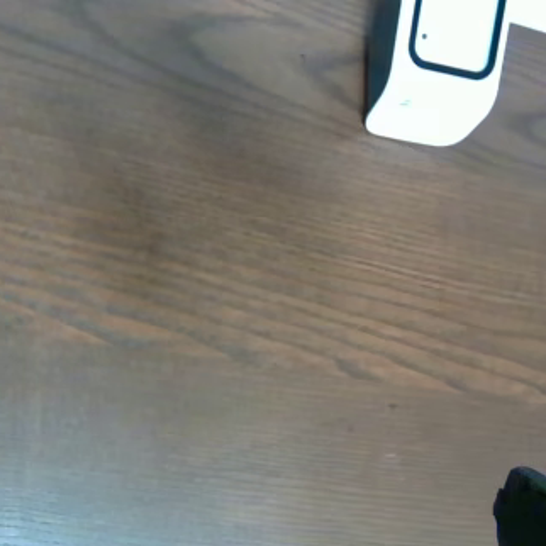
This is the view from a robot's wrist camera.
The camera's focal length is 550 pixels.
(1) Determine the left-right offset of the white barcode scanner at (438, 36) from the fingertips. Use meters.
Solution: Estimate: 0.154 meters to the right.
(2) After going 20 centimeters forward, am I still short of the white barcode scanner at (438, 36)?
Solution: yes
